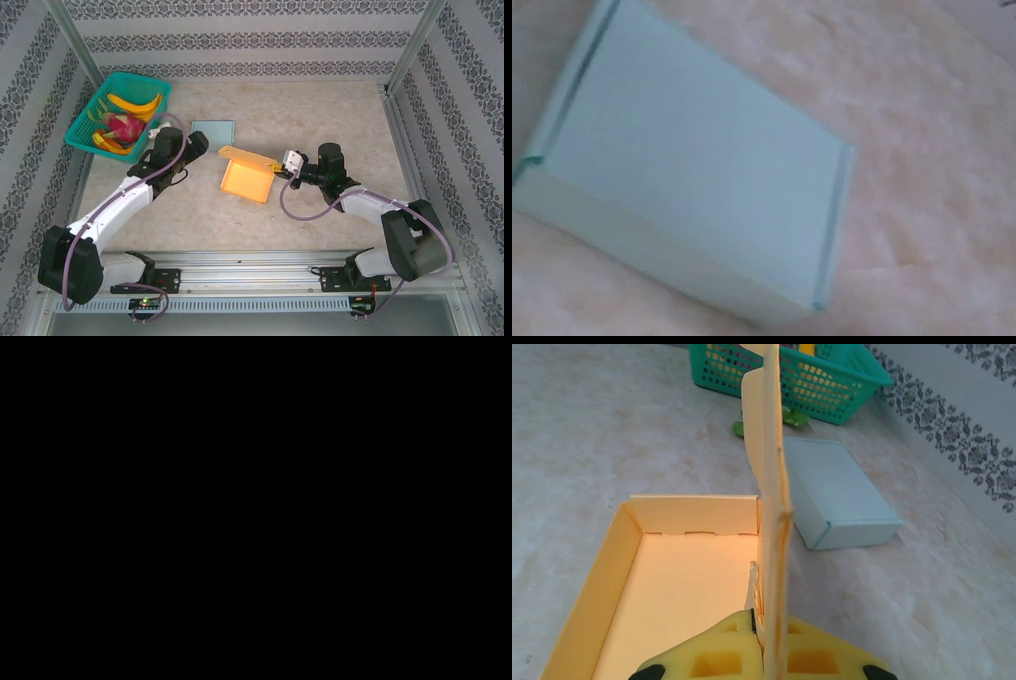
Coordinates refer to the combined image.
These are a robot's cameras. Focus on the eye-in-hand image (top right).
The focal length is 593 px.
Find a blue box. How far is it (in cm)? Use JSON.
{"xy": [688, 155], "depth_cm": 26.5}
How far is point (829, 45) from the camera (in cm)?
40.9
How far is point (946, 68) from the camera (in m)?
0.483
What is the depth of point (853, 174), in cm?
38.5
